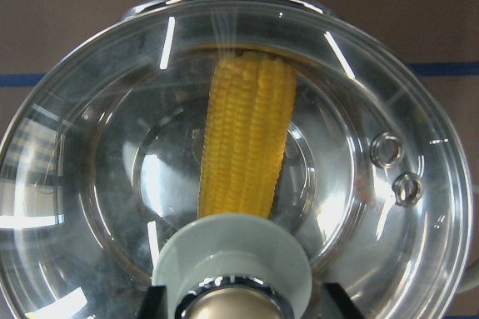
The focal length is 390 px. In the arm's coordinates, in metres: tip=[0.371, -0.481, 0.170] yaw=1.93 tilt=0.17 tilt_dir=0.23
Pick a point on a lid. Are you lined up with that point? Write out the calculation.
Lid: at (94, 185)
Where the gripper would land: (243, 302)
Offset right in the picture ~ -0.096 m
Offset up in the picture ~ 0.014 m
Picture right, in the arm's axes = (cos(yaw), sin(yaw)) = (cos(1.93), sin(1.93)) = (-0.352, 0.936)
Picture up, in the arm's axes = (-sin(yaw), cos(yaw)) = (-0.936, -0.352)
Move = offset right * picture right + offset up * picture up = -0.096 * (-0.352, 0.936) + 0.014 * (-0.936, -0.352) = (0.021, -0.095) m
Goal = tip + move = (0.371, -0.481) + (0.021, -0.095) = (0.392, -0.576) m
Distance to move = sqrt(0.021**2 + (-0.095)**2) = 0.097 m
Lined up (within 0.02 m)? 0.097 >= 0.02, so no
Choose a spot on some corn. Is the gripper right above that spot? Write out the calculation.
Corn: at (251, 93)
Where the gripper would land: (243, 302)
Offset right in the picture ~ 0.008 m
Offset up in the picture ~ 0.078 m
Picture right, in the arm's axes = (cos(yaw), sin(yaw)) = (cos(1.93), sin(1.93)) = (-0.352, 0.936)
Picture up, in the arm's axes = (-sin(yaw), cos(yaw)) = (-0.936, -0.352)
Move = offset right * picture right + offset up * picture up = 0.008 * (-0.352, 0.936) + 0.078 * (-0.936, -0.352) = (-0.076, -0.020) m
Goal = tip + move = (0.371, -0.481) + (-0.076, -0.020) = (0.295, -0.501) m
Distance to move = sqrt((-0.076)**2 + (-0.020)**2) = 0.079 m
Lined up (within 0.02 m)? 0.079 >= 0.02, so no
